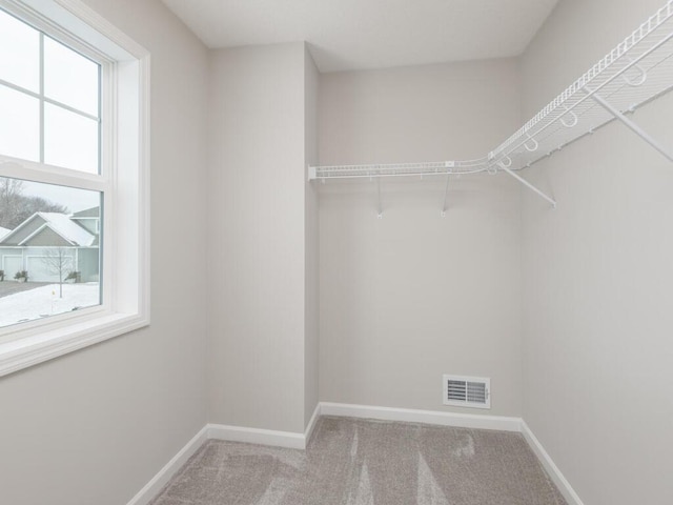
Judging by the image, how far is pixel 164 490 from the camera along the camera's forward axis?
1.81 m

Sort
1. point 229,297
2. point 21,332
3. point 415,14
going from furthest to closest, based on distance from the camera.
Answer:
point 229,297
point 415,14
point 21,332

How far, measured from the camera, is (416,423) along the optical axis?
8.05 ft

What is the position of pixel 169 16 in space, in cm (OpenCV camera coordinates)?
(-90, -127, 188)

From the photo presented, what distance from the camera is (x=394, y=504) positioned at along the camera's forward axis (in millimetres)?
1725

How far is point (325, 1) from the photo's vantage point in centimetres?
180

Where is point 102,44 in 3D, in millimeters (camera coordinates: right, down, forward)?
(-1034, -918, 1548)

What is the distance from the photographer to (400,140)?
8.16ft

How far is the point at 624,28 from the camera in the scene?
130 cm

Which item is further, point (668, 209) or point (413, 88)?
point (413, 88)

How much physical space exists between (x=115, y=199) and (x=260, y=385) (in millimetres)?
1368

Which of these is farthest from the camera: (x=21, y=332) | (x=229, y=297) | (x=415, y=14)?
(x=229, y=297)

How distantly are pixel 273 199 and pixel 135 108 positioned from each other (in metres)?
0.85

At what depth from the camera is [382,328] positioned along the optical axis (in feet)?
8.30

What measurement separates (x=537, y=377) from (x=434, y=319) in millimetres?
693

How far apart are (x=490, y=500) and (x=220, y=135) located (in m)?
2.56

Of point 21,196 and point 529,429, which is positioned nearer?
point 21,196

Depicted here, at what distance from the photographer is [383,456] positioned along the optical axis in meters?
2.09

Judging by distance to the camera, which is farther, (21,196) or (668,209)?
(21,196)

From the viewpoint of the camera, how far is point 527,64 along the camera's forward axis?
7.25ft

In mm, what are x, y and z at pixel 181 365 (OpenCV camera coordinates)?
(-898, 654, 2027)

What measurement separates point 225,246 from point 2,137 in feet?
3.90

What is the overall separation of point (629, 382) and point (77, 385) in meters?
2.11
